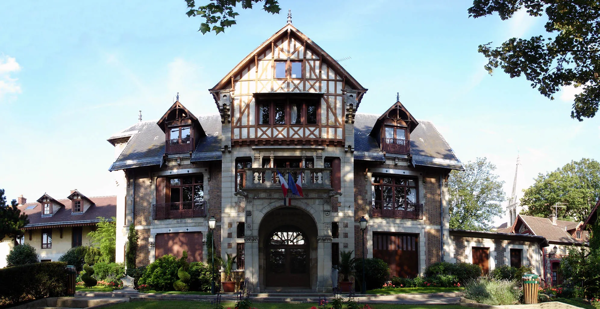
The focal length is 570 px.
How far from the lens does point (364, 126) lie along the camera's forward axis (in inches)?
1308

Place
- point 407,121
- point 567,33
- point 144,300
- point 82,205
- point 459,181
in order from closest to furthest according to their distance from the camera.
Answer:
1. point 567,33
2. point 144,300
3. point 407,121
4. point 82,205
5. point 459,181

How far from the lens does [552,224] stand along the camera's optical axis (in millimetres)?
45312

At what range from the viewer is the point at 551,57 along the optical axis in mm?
17453

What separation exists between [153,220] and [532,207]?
39020mm

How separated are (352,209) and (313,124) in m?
4.45

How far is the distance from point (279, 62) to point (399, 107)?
22.9ft

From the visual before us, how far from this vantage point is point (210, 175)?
30.0 metres

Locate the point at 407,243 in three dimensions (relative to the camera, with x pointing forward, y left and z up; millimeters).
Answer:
(30312, -5703, -4714)

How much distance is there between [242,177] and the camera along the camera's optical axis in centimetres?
2797

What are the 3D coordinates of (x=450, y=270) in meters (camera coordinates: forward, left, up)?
(29.03, -7.63, -5.89)

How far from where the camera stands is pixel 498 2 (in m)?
16.9

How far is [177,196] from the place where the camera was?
30781 millimetres

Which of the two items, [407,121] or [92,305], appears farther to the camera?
[407,121]

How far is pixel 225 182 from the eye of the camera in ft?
90.6

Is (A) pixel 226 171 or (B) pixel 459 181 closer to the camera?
(A) pixel 226 171

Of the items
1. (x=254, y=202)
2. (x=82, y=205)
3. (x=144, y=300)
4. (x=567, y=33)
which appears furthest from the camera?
(x=82, y=205)

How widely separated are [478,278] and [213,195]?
14.0m

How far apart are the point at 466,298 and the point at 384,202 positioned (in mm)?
11164

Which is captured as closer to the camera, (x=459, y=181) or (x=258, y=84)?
(x=258, y=84)

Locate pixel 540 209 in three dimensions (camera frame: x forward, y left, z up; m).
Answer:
(54.44, -22.90, -5.20)

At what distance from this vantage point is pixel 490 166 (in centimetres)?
4906

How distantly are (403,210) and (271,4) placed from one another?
19.9 meters
